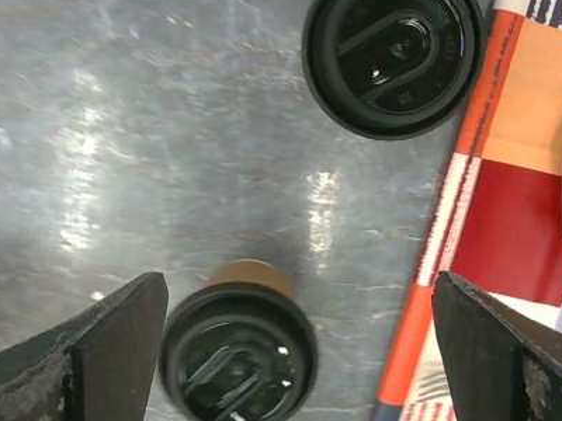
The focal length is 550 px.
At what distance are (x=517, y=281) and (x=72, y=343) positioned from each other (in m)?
0.354

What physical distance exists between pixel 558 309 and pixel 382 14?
0.266 metres

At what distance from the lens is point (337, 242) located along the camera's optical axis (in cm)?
38.1

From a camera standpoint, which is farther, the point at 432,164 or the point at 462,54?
the point at 432,164

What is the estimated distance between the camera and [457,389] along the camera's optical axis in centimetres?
12.5

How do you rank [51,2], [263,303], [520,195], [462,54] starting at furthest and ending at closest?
1. [520,195]
2. [51,2]
3. [263,303]
4. [462,54]

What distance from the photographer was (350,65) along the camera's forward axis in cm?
25.1

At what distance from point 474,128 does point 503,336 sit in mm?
277

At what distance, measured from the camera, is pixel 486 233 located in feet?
1.225

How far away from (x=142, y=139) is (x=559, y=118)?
27.8 centimetres

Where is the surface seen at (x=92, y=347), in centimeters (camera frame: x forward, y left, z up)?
(9.9, 3.3, -2.4)

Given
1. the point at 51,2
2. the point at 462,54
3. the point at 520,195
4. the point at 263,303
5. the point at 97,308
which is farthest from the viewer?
the point at 520,195

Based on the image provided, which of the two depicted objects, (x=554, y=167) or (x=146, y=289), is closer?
(x=146, y=289)

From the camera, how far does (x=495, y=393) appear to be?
0.326 ft

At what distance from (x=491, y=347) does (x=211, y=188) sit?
0.287m

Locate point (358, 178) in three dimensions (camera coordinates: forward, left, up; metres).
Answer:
(0.371, -0.053, 0.021)

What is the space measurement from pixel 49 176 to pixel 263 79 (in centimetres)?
15.5

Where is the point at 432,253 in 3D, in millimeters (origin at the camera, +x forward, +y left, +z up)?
(368, -102, -29)

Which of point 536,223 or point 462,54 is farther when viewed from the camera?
point 536,223

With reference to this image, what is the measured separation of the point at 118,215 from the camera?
37.6cm

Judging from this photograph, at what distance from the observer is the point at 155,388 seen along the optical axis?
0.404m

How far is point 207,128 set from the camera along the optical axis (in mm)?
363

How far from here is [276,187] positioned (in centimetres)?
37.2
